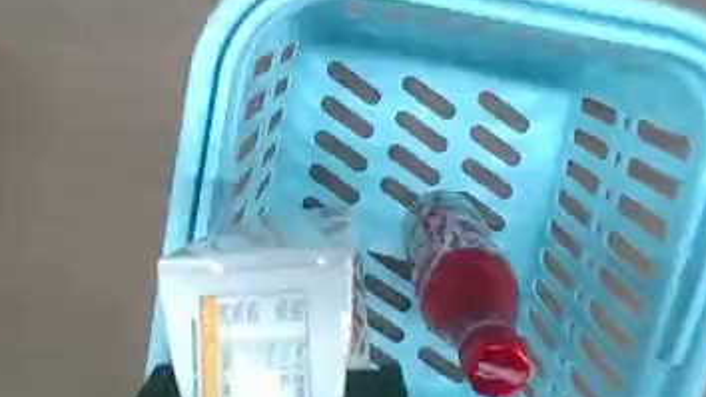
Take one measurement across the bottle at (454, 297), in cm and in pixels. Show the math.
Actual span: about 4.8 cm
Opposite edges: (420, 305), (517, 284)
Span in the image = sqrt((517 - 420)^2 + (305 - 284)^2) = 99 px
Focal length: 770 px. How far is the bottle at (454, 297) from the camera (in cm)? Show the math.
Depth = focal length * actual span / span in the image = 770 * 4.8 / 99 = 37.3 cm
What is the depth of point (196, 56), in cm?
29.7
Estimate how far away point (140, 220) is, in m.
0.501
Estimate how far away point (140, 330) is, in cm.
51.9
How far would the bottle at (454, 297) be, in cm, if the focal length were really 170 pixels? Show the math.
Depth = focal length * actual span / span in the image = 170 * 4.8 / 99 = 8.2 cm
